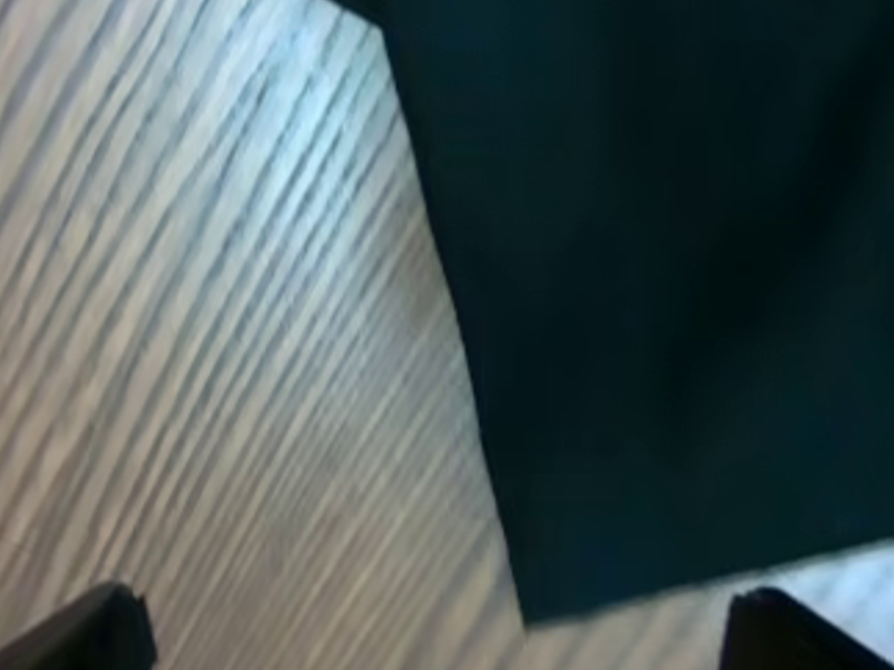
Input: The fabric near (864, 70) - right of the hand or not?
Output: Yes
Input: What is the depth gap between the gripper fingertips and the fabric near (864, 70), along the approach direction only?
Output: 10.2 cm in the pointing direction.
